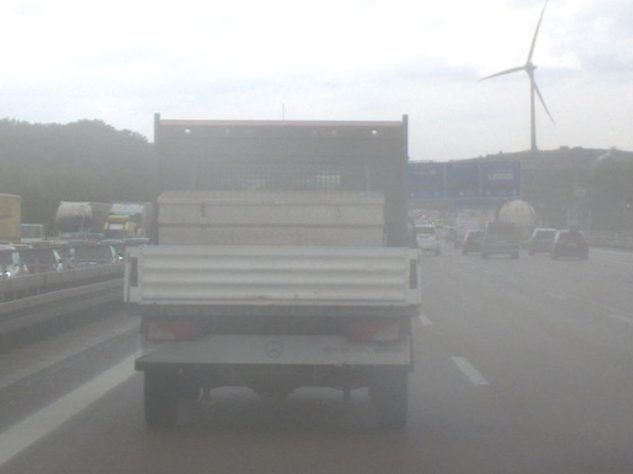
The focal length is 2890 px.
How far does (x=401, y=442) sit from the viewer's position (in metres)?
20.4

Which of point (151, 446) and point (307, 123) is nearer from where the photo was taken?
point (151, 446)

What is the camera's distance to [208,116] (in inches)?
843

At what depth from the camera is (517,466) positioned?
18.5 m

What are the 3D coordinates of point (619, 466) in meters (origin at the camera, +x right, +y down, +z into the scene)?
(1.94, 1.47, 18.51)

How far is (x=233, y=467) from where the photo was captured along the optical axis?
60.0ft

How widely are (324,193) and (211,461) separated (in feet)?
9.81

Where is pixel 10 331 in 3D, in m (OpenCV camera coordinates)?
(-3.03, 0.93, 28.62)

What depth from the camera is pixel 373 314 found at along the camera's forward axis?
18684mm

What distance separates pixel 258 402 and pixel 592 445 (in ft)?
8.02

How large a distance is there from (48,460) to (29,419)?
4.13m

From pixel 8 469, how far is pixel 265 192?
4188mm

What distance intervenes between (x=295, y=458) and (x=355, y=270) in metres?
1.31

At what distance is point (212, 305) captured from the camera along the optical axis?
18.7 m

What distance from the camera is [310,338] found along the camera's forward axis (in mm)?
21515

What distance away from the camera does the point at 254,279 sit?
18676 millimetres

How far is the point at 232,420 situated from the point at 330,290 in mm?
1085

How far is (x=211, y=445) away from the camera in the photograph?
19890 mm

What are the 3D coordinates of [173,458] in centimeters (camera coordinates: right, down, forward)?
(-94, 145, 1893)
